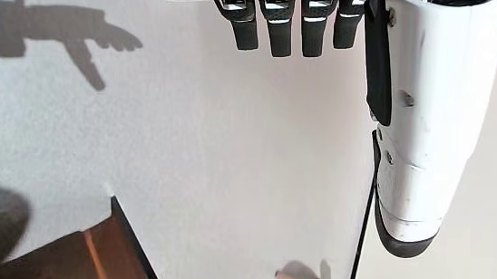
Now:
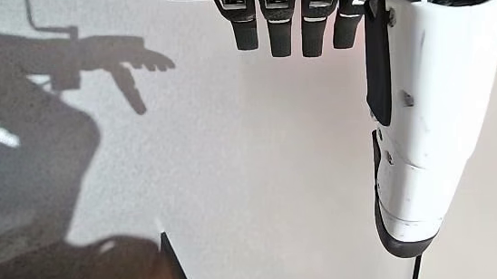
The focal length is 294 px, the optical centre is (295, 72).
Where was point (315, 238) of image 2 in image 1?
[272, 202]
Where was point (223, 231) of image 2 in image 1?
[178, 195]
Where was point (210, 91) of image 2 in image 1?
[165, 55]
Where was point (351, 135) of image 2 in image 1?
[312, 105]
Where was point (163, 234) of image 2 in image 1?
[113, 197]
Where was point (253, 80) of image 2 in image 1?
[212, 45]
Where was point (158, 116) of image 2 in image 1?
[106, 78]
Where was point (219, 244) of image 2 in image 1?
[173, 207]
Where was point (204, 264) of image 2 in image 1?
[158, 226]
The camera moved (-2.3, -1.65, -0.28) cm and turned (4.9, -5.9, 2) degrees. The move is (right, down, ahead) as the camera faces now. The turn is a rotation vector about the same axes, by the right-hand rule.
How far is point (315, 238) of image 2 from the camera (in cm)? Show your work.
In image 1: (272, 202)
Lens distortion: small
With the camera's turn undone = (272, 202) rotated by (-4.9, 5.9, -2) degrees = (307, 233)
Shift in x = 307 − 315 = -8 px, too small to triangulate
Depth ≈ 89.6 cm
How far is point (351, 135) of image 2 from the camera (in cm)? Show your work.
In image 1: (312, 105)
Lens distortion: small
With the camera's turn undone = (312, 105) rotated by (-4.9, 5.9, -2) degrees = (345, 130)
Shift in x = 345 − 351 = -6 px, too small to triangulate
Depth ≈ 106.7 cm
